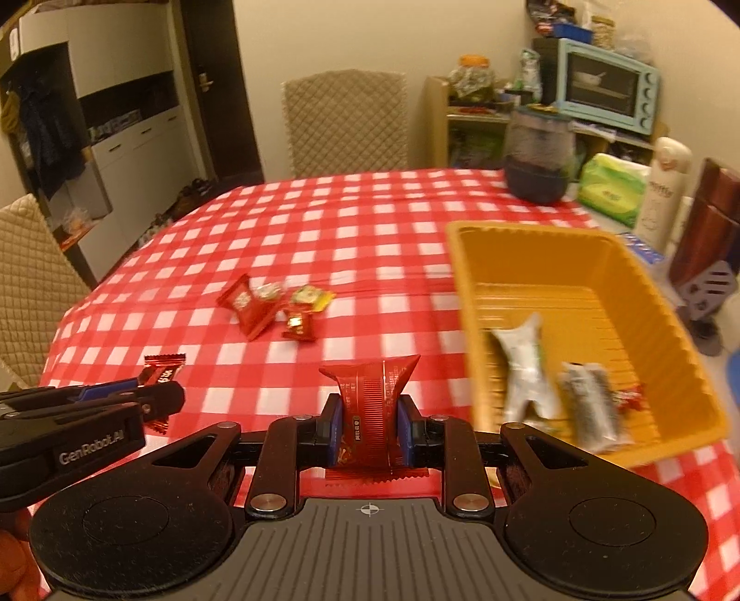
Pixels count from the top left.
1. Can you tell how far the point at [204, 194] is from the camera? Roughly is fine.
263 cm, roughly.
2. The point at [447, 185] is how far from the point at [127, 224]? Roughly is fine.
I get 229 cm.
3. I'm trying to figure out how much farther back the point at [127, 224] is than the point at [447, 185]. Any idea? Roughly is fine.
133 cm, approximately.
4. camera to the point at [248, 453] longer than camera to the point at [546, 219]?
no
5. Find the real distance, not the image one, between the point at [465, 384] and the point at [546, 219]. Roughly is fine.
Best guess: 35 cm.
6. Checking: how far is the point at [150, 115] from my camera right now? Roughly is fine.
The camera is 207 cm from the point at [150, 115].
